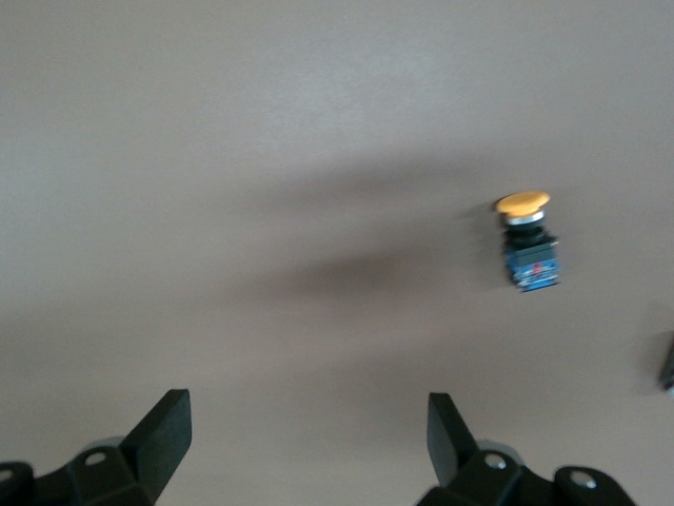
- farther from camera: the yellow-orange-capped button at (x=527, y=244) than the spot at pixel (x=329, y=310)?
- nope
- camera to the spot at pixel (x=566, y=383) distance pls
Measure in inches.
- about 16 in
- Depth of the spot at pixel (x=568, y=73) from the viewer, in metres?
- about 0.32 m
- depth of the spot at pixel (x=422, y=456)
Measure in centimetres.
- about 44 cm
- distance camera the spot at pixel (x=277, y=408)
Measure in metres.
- about 0.43 m
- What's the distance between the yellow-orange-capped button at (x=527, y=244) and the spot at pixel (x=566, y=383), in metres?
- about 0.17 m
